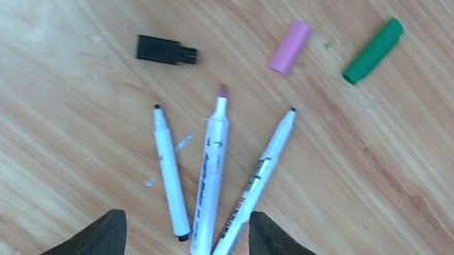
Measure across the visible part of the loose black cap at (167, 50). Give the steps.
Actual span ≈ 3.4 cm
Edges: (137, 46), (198, 56)
Span in pixels = √((198 − 137)² + (56 − 46)²) = 62 px
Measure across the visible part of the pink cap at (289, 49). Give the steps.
Actual span ≈ 3.1 cm
Edges: (276, 71), (305, 23)
Span in pixels = √((305 − 276)² + (71 − 23)²) = 56 px
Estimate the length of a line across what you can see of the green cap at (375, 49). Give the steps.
Actual span ≈ 4.3 cm
Edges: (347, 81), (400, 23)
Span in pixels = √((400 − 347)² + (81 − 23)²) = 79 px
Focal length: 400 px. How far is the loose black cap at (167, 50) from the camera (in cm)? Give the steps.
Distance = focal length × actual span ÷ span in pixels = 400 × 3.4 ÷ 62 = 21.9 cm
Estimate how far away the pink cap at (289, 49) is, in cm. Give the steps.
Distance = focal length × actual span ÷ span in pixels = 400 × 3.1 ÷ 56 = 22.1 cm
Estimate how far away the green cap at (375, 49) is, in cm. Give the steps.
Distance = focal length × actual span ÷ span in pixels = 400 × 4.3 ÷ 79 = 21.8 cm
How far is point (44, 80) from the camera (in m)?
0.224
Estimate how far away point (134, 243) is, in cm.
25.4
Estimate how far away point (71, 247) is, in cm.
10.6
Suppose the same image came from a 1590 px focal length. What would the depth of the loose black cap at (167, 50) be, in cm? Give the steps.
Distance = focal length × actual span ÷ span in pixels = 1590 × 3.4 ÷ 62 = 87.2 cm
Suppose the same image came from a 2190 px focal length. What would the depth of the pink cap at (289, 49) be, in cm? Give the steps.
Distance = focal length × actual span ÷ span in pixels = 2190 × 3.1 ÷ 56 = 121.2 cm
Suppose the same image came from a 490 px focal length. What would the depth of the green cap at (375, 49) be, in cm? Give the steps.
Distance = focal length × actual span ÷ span in pixels = 490 × 4.3 ÷ 79 = 26.7 cm
